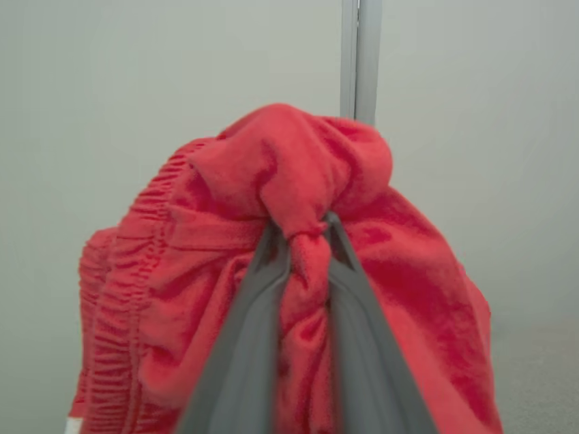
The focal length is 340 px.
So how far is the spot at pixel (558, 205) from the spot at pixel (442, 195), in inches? 13.2 in
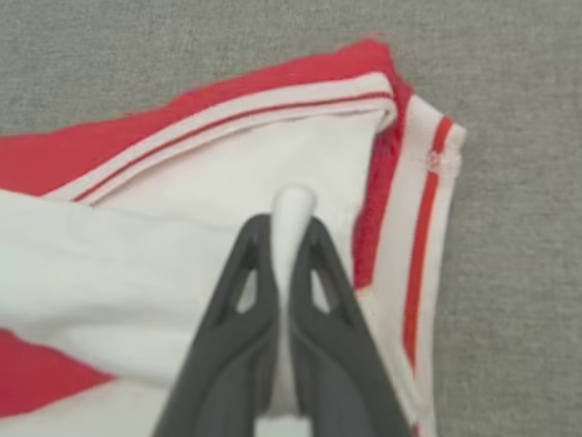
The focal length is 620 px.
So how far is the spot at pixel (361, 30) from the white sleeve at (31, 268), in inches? 4.8 in
